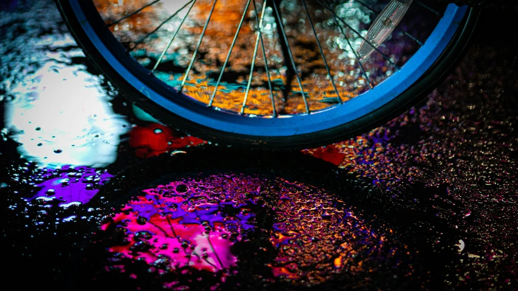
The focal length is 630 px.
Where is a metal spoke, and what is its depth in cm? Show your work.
Pixel: (354, 53)
Opposite edges: (333, 15), (373, 87)
Apparent size = sqrt((373 - 333)^2 + (87 - 15)^2) = 82 px
Actual size: about 11.5 cm
Depth = focal length * actual size / apparent size = 630 * 11.5 / 82 = 88.4 cm
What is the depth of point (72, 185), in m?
0.824
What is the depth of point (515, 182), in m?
0.843
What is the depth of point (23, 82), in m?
1.037
